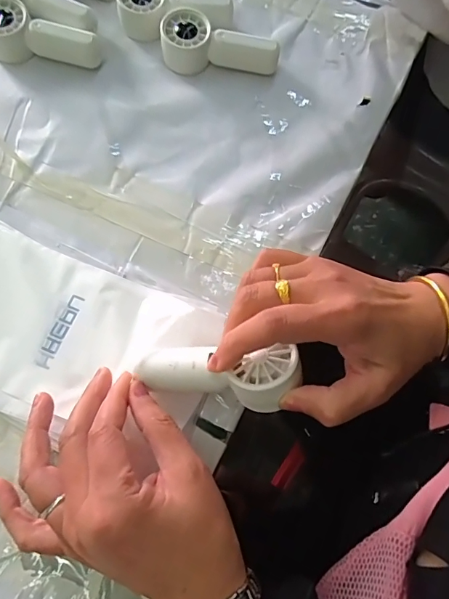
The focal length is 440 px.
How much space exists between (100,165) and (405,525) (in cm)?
37.4

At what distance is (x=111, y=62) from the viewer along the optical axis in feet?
1.414

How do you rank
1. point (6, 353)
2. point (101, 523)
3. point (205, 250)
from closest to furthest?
point (101, 523)
point (6, 353)
point (205, 250)

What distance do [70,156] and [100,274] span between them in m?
0.121

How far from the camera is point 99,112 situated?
403mm

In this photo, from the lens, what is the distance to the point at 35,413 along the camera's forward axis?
280mm

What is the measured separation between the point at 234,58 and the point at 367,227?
2.901 ft

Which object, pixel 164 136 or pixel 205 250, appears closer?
pixel 205 250

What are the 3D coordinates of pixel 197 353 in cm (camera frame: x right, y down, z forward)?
(-1.8, 3.6, 29.1)

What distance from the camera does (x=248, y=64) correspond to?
0.424 m

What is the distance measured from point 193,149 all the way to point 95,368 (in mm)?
211

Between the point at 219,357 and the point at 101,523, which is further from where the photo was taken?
the point at 219,357

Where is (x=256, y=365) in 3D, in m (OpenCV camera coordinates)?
(0.020, 0.041, 0.270)

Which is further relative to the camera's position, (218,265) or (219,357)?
(218,265)

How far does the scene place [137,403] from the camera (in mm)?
276

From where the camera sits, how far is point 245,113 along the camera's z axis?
416mm

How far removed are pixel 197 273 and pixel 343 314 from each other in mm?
140

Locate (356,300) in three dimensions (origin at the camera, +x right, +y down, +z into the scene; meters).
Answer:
(0.077, 0.001, 0.256)

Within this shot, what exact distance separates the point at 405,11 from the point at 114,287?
42.2 centimetres

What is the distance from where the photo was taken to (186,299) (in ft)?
1.115

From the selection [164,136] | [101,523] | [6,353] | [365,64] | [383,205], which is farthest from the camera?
[383,205]

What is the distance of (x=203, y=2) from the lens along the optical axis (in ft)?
1.385

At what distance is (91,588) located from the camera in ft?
0.903
